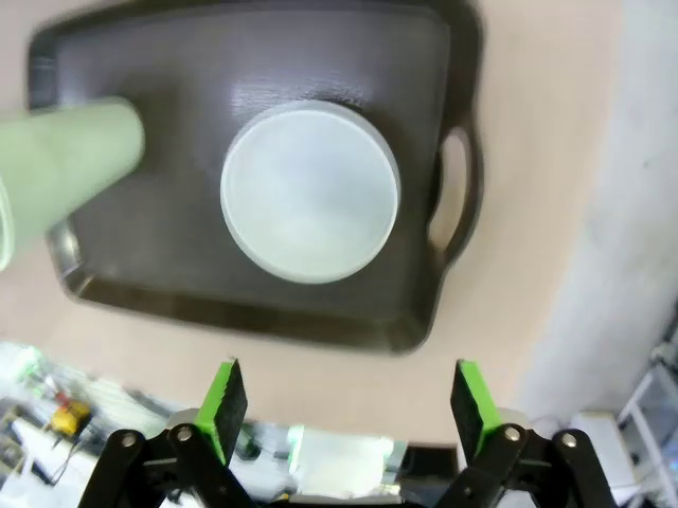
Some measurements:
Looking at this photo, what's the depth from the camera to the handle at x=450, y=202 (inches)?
10.6 inches

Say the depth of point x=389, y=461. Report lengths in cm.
63.0 centimeters

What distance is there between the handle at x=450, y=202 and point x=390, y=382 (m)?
0.203 meters

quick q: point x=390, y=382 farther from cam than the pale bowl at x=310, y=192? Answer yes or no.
yes

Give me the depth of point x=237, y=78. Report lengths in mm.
252 millimeters

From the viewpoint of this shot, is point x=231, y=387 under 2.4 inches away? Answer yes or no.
no

